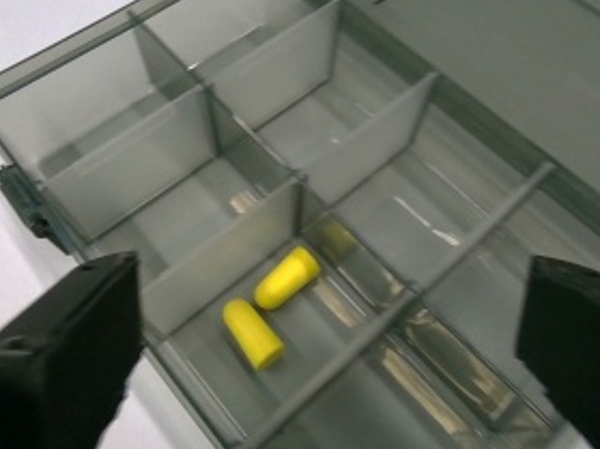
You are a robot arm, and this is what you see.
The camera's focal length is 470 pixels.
- how wide would u say the yellow cylinder at (259, 342) is
Measure in meters.
- approximately 0.011 m
- Determine the length of the yellow cylinder at (259, 342). Measure in meters.
- approximately 0.024 m
- Compute the depth of the yellow cylinder at (259, 342) in camera coordinates. Measure in meters.
- approximately 0.151 m
